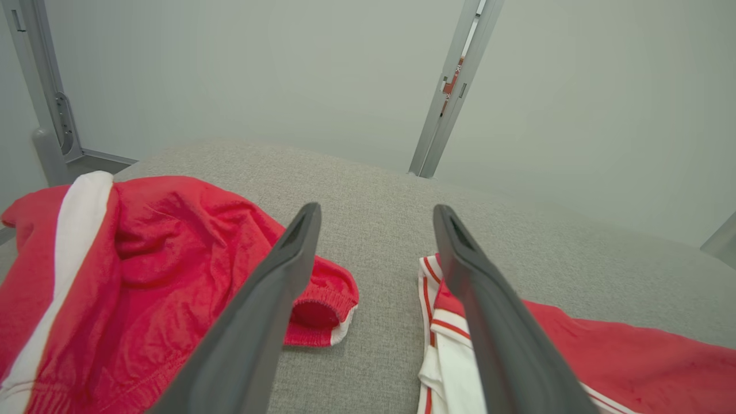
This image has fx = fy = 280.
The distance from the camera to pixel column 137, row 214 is 20.2 centimeters.
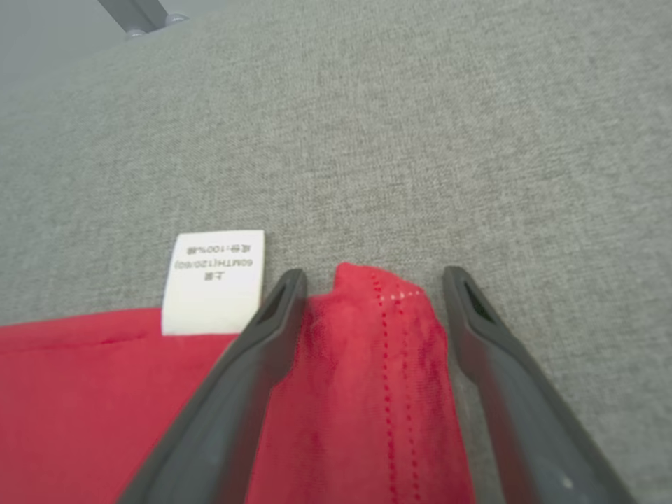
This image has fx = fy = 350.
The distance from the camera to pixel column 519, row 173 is 9.9 centimeters.
